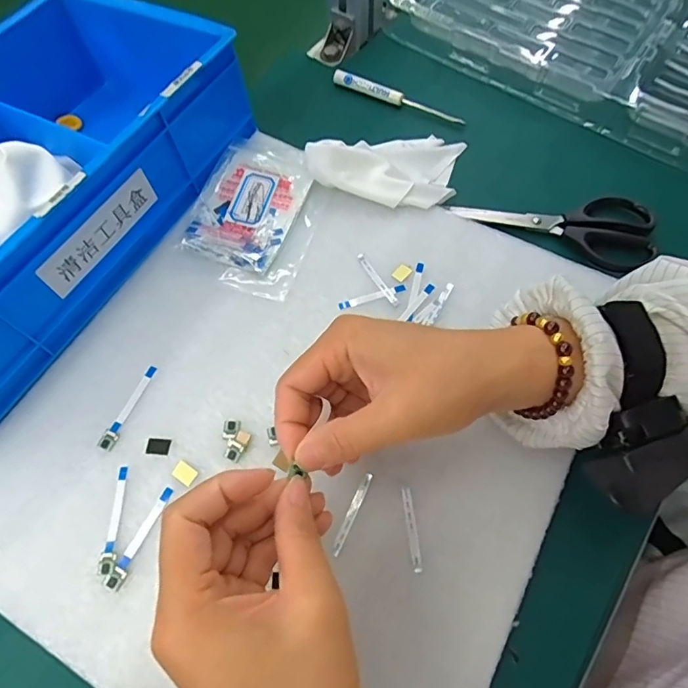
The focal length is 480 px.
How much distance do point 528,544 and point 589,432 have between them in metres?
0.080

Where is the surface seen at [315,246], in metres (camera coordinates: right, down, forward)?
(-0.022, -0.075, 0.368)

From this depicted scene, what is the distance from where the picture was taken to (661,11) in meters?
0.476

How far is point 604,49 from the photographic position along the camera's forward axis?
0.460 metres

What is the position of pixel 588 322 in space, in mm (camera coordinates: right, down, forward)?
(121, -11, 236)

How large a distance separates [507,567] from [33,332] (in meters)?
0.326

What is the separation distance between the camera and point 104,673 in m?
0.254

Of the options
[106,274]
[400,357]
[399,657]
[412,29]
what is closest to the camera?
[400,357]

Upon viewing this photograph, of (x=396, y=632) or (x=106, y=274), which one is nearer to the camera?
(x=396, y=632)

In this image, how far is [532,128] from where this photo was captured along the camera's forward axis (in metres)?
0.436

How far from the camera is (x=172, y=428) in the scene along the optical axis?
1.015 feet

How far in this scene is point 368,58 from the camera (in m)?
0.490

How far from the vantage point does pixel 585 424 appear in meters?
0.248

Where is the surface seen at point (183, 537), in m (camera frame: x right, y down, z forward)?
(-0.065, 0.079, 0.195)

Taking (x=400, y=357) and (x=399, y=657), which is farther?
(x=399, y=657)

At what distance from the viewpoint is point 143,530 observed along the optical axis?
28.4 cm

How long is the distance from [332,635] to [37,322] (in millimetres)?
264

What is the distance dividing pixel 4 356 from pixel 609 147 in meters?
0.498

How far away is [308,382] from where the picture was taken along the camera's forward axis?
0.252 m

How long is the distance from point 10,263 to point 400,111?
1.119ft

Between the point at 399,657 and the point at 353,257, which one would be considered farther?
the point at 353,257

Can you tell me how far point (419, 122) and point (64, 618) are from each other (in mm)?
454

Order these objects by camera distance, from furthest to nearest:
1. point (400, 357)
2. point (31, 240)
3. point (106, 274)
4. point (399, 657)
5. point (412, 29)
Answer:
1. point (412, 29)
2. point (106, 274)
3. point (31, 240)
4. point (399, 657)
5. point (400, 357)
